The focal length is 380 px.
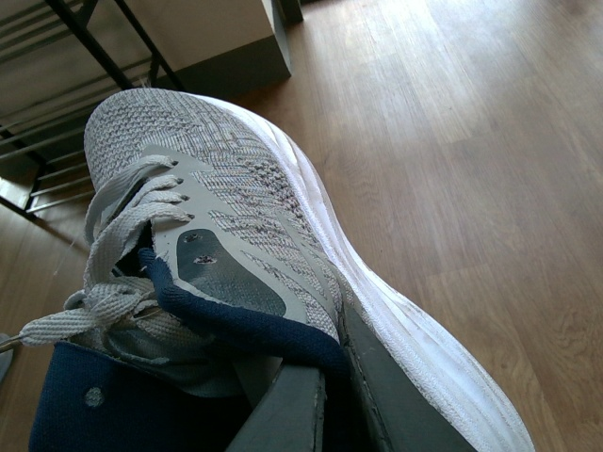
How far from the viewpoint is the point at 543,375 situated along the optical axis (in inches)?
19.07

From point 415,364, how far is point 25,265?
103.9cm

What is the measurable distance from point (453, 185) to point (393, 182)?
0.348 feet

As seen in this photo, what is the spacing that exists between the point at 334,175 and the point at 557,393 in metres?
0.49

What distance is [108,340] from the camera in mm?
101

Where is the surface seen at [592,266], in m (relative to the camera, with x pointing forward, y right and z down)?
(0.535, 0.419, 0.051)

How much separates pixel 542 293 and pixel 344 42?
2.623 feet

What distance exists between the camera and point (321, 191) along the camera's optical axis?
192 mm

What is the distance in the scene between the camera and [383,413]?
6.2 centimetres

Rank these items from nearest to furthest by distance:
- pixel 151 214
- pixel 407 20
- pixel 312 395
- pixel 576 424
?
pixel 312 395 < pixel 151 214 < pixel 576 424 < pixel 407 20

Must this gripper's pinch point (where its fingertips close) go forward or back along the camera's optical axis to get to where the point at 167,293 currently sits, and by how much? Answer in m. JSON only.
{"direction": "back", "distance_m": 0.022}

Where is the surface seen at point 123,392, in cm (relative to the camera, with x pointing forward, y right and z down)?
(10.3, -4.9, 4.5)

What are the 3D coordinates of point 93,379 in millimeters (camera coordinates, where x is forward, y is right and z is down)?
(100, -56, 40)

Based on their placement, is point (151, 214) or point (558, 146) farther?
point (558, 146)

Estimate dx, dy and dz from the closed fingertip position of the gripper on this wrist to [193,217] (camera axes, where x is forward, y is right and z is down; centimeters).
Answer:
(0.7, -3.9, -2.6)

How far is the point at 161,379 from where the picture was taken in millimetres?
105

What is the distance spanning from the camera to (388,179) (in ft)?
2.34

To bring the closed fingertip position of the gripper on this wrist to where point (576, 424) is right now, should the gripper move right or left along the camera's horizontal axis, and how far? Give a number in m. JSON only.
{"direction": "right", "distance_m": 0.324}

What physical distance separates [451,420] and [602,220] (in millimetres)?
624

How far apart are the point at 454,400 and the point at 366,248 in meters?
0.54

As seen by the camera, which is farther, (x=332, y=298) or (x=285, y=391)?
(x=332, y=298)

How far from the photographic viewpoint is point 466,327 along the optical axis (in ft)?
1.76

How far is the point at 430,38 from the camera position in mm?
912

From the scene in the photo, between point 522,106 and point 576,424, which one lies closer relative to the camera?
point 576,424

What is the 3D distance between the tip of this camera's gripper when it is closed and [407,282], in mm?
524

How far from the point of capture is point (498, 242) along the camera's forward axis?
58.9 centimetres

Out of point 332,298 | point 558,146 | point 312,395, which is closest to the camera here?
point 312,395
